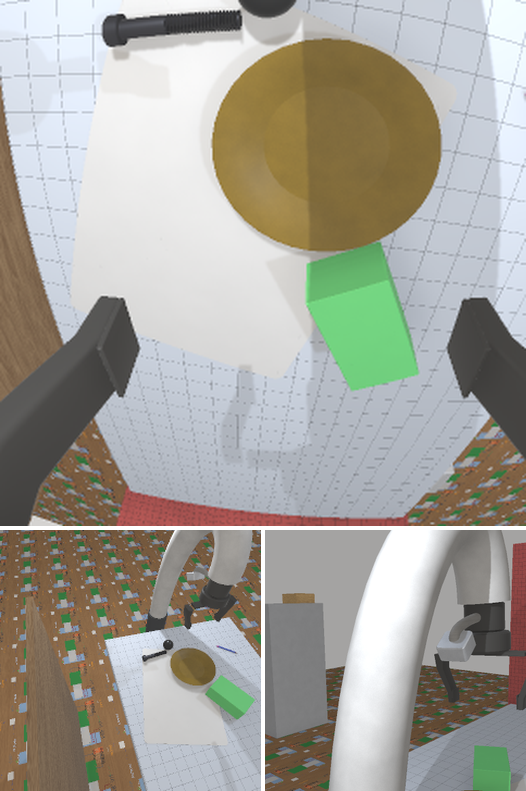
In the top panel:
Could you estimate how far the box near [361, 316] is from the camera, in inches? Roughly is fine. Somewhere near 14 inches.
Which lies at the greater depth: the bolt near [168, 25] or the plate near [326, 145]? The plate.
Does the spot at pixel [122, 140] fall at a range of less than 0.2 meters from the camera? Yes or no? No
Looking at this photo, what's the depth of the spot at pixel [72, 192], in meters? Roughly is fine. That's 0.37 meters.
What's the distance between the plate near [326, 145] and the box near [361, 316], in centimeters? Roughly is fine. About 14 centimeters apart.
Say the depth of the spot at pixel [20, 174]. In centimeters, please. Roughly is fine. Roughly 36 centimeters.
